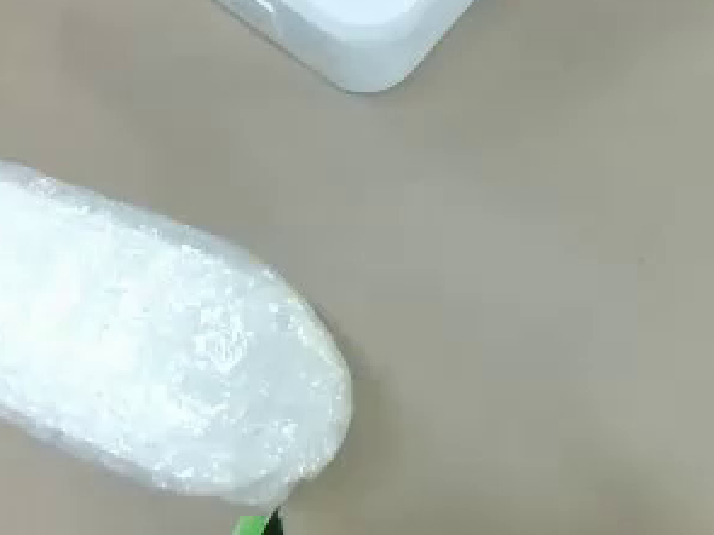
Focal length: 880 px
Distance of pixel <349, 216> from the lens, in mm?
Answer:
262 mm
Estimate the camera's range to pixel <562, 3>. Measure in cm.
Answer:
27.3 cm
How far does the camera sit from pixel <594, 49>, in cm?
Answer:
26.9 cm
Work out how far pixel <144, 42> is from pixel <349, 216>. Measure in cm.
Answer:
9.0 cm
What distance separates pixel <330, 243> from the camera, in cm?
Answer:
26.1 cm
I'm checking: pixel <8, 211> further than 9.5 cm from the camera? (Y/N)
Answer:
Y
